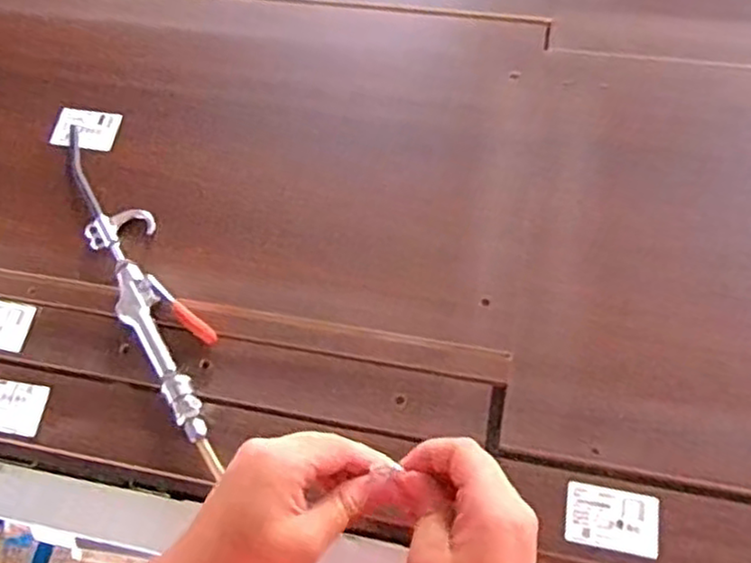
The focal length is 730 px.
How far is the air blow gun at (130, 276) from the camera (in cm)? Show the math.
Edge pixels: (72, 125), (205, 439)
Actual size ~ 28.4 cm
Size in the image = sqrt((205 - 72)**2 + (439 - 125)**2) = 341 px
Distance = focal length * actual size / size in the image = 730 * 28.4 / 341 = 60.8 cm
